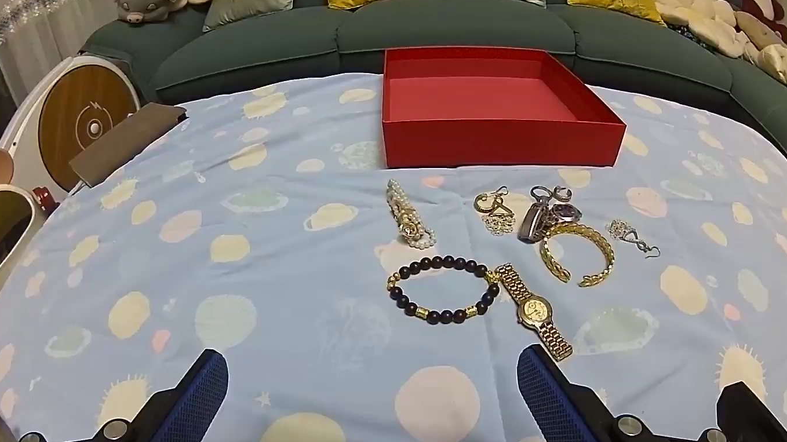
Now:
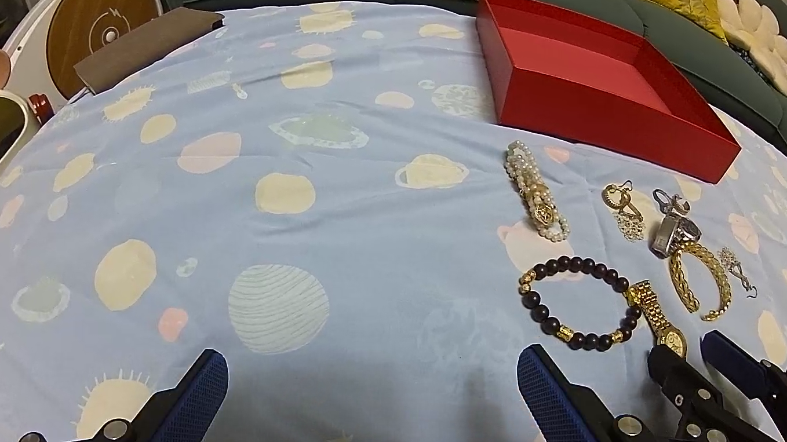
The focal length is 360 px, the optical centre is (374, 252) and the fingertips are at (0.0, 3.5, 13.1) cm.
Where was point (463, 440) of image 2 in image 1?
[344, 394]
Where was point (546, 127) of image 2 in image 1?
[429, 161]
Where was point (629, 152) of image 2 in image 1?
[514, 161]
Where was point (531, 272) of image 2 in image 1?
[396, 274]
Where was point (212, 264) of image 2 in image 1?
[185, 300]
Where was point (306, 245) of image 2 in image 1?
[243, 280]
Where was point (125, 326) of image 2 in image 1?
[130, 347]
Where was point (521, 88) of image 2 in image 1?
[398, 137]
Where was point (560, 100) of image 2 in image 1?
[438, 137]
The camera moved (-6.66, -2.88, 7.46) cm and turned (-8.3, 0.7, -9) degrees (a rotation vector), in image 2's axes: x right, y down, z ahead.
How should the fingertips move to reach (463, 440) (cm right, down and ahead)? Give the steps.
Same point in image 1: (344, 394)
Lens distortion: too large to triangulate
Depth by eye: about 12.9 cm
Right of the camera: about 3.6 cm
Down from the camera: about 7.6 cm
Offset = (right, down, depth) - fingertips = (3.6, 7.6, 12.9) - (0.0, 3.5, 13.1) = (3.6, 4.1, -0.2) cm
Would the fingertips close on that exact spot? no
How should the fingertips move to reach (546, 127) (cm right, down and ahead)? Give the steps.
Same point in image 1: (429, 161)
Lens distortion: too large to triangulate
Depth by eye: about 22.8 cm
Right of the camera: about 12.4 cm
Down from the camera: about -9.1 cm
Offset = (right, down, depth) - fingertips = (12.4, -9.1, 22.8) - (0.0, 3.5, 13.1) = (12.4, -12.6, 9.7) cm
Would the fingertips close on that exact spot? no
